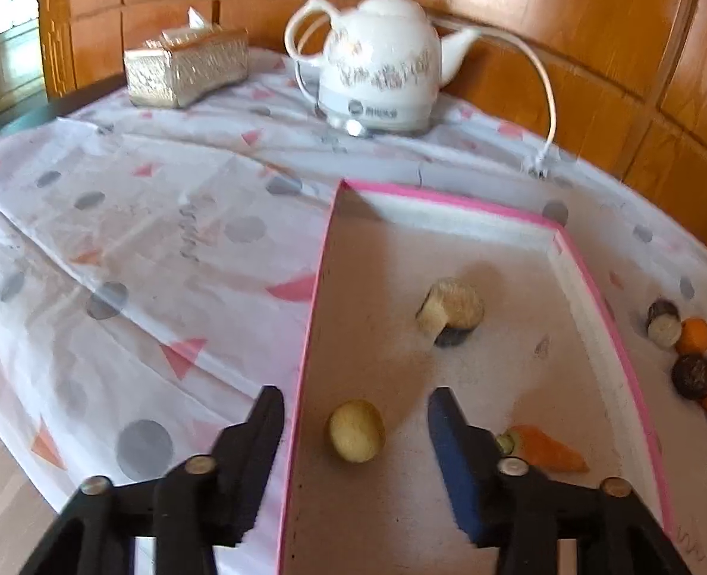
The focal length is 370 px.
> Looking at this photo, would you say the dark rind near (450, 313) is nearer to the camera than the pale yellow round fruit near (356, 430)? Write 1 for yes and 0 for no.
0
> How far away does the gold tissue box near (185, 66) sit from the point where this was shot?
38.8 centimetres
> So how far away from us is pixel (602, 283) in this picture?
27.8 centimetres
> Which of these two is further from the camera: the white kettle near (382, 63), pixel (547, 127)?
pixel (547, 127)
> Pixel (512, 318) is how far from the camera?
22.3 centimetres
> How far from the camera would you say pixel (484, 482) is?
6.7 centimetres
